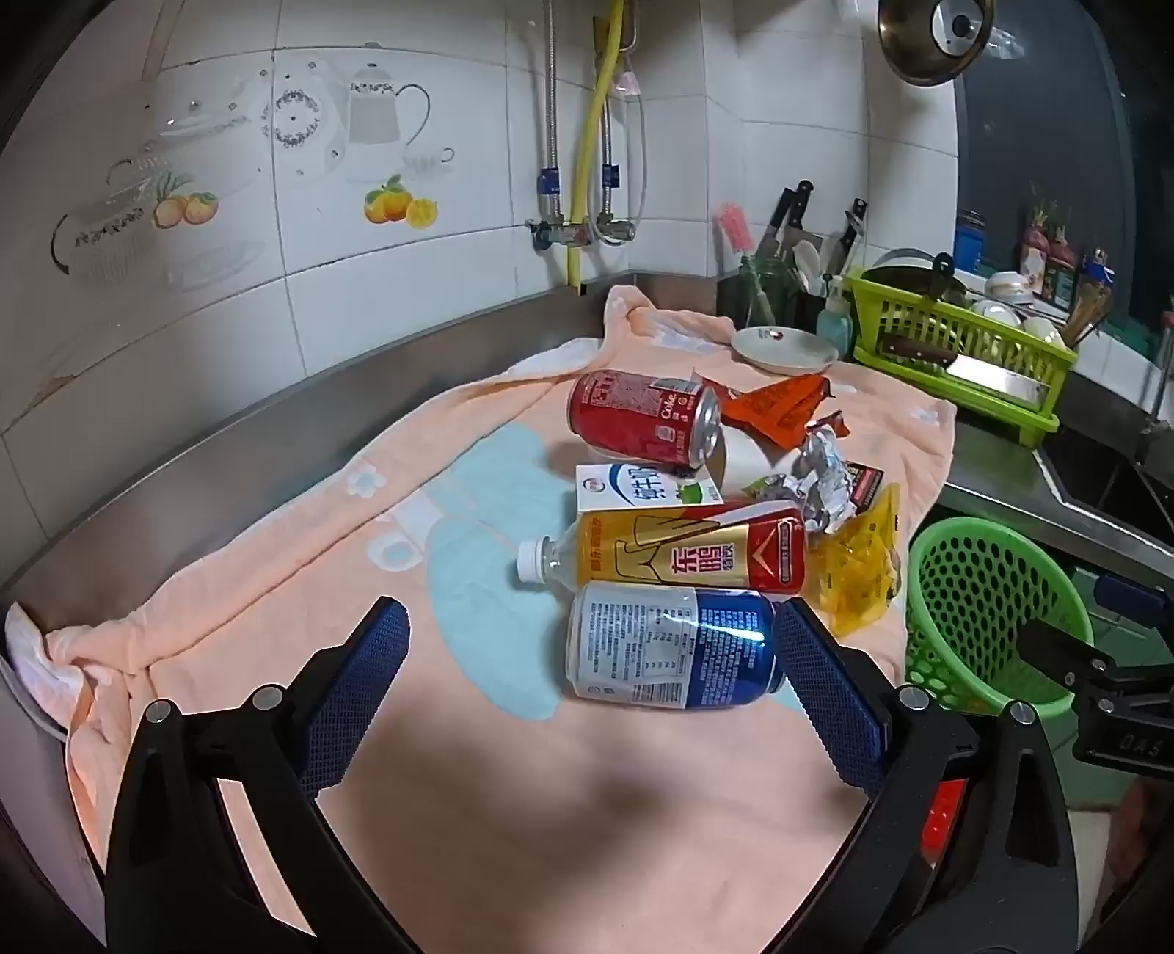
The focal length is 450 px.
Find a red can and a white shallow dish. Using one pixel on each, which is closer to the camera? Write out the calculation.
Red can: at (629, 415), depth ≈ 33.1 cm
White shallow dish: at (789, 352), depth ≈ 70.4 cm
Depths: 33.1 < 70.4
Answer: red can
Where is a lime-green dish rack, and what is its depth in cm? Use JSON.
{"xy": [886, 310], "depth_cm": 53.7}
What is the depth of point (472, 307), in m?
0.54
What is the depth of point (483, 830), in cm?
16.5
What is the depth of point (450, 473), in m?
0.44
